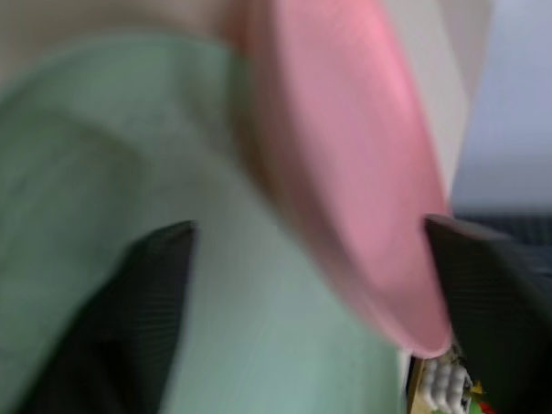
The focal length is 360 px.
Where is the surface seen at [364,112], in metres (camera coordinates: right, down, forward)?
(0.050, -0.053, 0.204)

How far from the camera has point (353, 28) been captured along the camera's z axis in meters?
0.195

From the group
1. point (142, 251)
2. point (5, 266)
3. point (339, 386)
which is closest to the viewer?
point (142, 251)

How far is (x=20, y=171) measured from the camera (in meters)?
0.118

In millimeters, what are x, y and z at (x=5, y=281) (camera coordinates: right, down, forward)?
(-86, 23, 112)

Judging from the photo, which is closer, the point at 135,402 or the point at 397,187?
the point at 135,402

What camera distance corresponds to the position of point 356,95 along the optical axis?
0.200 meters

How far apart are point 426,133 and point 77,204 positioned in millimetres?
212

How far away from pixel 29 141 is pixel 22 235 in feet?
0.104

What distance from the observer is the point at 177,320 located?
0.081 m

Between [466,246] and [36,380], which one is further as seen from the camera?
[466,246]

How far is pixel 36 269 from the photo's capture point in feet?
0.383

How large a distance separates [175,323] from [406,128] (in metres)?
0.198

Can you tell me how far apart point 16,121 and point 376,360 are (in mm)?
206

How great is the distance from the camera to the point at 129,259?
2.90 inches

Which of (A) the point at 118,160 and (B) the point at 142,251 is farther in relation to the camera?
(A) the point at 118,160

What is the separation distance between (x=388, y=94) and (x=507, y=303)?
179 mm

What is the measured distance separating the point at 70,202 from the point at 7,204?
0.060 feet

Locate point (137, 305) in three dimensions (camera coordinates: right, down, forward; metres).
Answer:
(-0.025, 0.018, 0.065)

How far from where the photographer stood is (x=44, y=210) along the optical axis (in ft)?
0.399

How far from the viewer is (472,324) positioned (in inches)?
3.17

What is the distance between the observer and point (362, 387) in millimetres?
197

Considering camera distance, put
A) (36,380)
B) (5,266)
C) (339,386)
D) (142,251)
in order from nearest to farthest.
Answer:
(36,380) → (142,251) → (5,266) → (339,386)
